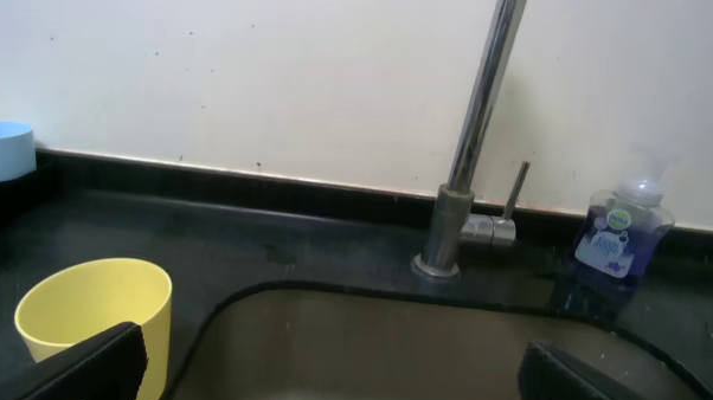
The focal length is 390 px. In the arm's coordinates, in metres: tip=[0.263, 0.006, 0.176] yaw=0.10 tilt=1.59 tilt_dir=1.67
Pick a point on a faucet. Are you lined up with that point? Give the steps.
Faucet: at (461, 225)
Spot straight below the gripper: below the picture
Gap right in the picture ≈ 0.137 m
Gap up in the picture ≈ 0.282 m
Picture right, in the arm's axes = (cos(yaw), sin(yaw)) = (cos(0.10), sin(0.10)) = (0.995, 0.100)
Picture up, in the arm's axes = (-sin(yaw), cos(yaw)) = (-0.100, 0.995)
Move = gap right · picture right + gap up · picture up = 0.137 · (0.995, 0.100) + 0.282 · (-0.100, 0.995) = (0.108, 0.294) m
New position = tip + move = (0.263, 0.006) + (0.108, 0.294) = (0.371, 0.300) m
Length of the move = √(0.108² + 0.294²) = 0.313 m
Lined up (within 0.02 m)? 0.313 ≥ 0.02, so no
